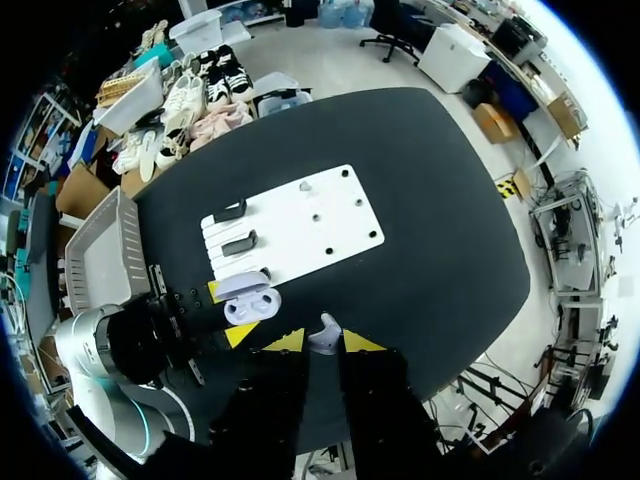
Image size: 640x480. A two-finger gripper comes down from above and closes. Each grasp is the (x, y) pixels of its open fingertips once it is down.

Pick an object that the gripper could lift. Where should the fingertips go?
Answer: [[239, 235], [247, 258]]

